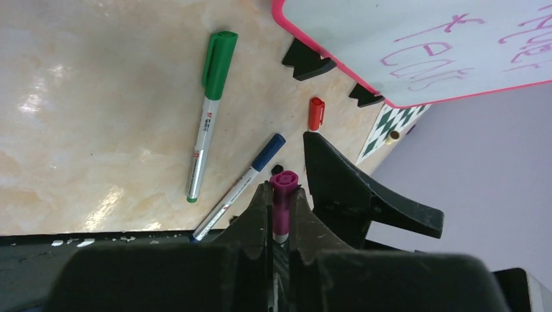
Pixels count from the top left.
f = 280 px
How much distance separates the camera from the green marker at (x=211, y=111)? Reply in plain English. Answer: Maybe 18.3 centimetres.
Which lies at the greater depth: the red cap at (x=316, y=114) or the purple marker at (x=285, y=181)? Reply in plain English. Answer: Looks like the red cap.
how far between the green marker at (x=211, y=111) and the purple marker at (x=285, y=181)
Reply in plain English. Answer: Around 7.5 centimetres.
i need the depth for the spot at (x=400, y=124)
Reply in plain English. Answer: 63.0 centimetres.
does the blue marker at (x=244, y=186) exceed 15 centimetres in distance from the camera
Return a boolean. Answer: True
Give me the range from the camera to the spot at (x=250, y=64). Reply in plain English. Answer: Its depth is about 19.5 centimetres.
